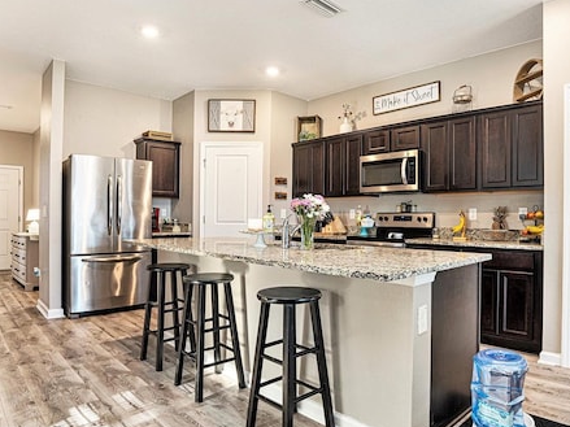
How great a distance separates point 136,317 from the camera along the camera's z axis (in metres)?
4.89

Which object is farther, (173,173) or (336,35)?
(173,173)

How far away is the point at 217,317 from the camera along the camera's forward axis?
2.90m

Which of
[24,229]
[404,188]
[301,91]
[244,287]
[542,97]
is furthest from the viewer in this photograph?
[24,229]

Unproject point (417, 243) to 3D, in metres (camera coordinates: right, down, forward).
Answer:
(1.32, 0.30, 4.15)

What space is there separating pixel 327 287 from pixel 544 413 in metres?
1.43

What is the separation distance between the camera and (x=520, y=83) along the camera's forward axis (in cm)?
392

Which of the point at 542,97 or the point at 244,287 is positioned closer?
the point at 244,287

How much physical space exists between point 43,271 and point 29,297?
114cm

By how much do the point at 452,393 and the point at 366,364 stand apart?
58 cm

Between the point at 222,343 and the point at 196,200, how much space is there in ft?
9.60

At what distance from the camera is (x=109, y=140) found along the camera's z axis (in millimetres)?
5929

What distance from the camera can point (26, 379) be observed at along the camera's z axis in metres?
3.05

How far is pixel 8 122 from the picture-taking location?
8.11m

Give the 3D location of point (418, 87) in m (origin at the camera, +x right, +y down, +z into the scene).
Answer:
(1.56, -1.47, 4.87)

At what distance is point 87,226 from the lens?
4.93 metres

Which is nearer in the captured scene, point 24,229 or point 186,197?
point 186,197

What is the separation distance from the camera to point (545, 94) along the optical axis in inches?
126

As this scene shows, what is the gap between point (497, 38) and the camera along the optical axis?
3872 millimetres

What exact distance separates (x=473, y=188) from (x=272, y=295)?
8.84 ft

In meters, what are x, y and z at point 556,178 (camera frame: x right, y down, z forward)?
(2.09, -0.27, 3.13)

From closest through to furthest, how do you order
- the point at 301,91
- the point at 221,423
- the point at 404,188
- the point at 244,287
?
1. the point at 221,423
2. the point at 244,287
3. the point at 404,188
4. the point at 301,91

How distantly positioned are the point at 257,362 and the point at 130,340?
2175 millimetres
